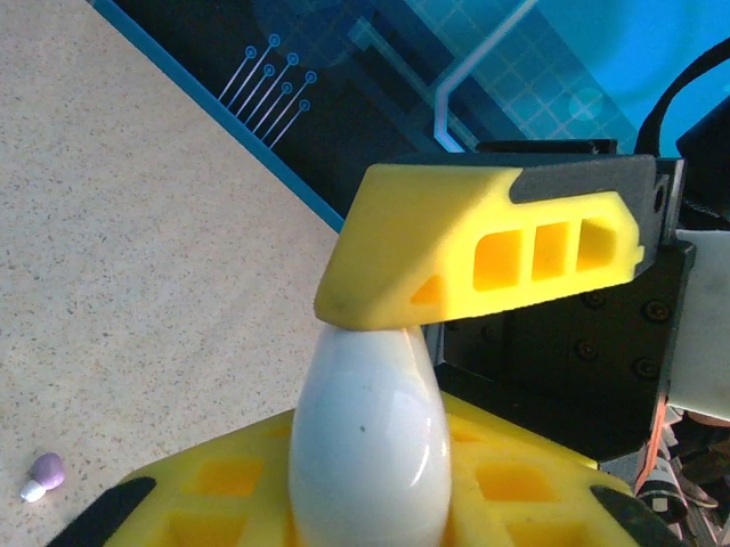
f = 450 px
The distance between the lens and the white case seen at (365,445) is 5.3 centimeters.
Between the white case seen at (365,445) and the spot at (181,311), the distance is 40.9 centimeters.
The camera depth at the spot at (724,197) is 15.2 centimeters.
The spot at (181,311) appears at a camera distance of 42.2 centimeters.
The distance from the camera to the spot at (51,440) is 29.2 centimeters.
The distance from the camera to the spot at (56,308) exceeds that to the spot at (551,197) by 26.6 centimeters.
